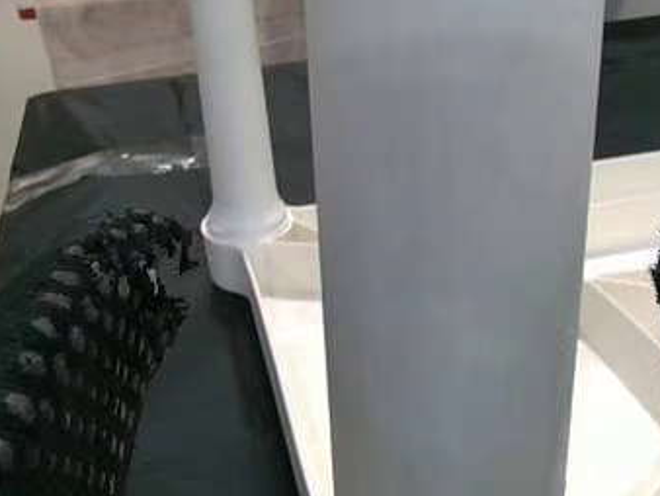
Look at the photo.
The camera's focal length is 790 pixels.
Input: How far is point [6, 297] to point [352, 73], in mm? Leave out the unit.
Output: 48
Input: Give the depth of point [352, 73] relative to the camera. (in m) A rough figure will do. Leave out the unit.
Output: 0.10
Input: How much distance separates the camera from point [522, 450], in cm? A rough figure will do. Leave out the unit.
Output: 11
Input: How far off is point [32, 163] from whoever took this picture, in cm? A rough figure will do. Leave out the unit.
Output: 66
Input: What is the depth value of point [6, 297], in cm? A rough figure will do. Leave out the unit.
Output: 8
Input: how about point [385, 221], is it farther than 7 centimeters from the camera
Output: Yep.
